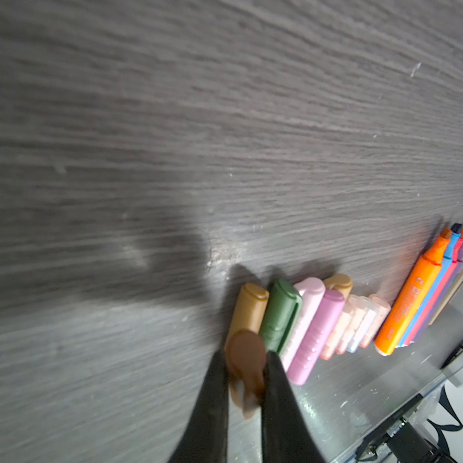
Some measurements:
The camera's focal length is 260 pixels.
Input: How much distance separates the camera from the tan cap at (250, 309)?
Output: 0.109 meters
Input: How much distance separates the camera from the brown cap at (246, 352)?
Output: 0.085 meters
Input: Which way should you move, and how far in each direction, so you point directly at the brown cap at (246, 352)?
Output: Right: 0.002 meters and up: 0.014 meters
Input: What horizontal-and-vertical displacement aligns the gripper with the tan cap at (250, 309)?
Output: Right: 0.004 meters and up: 0.008 meters
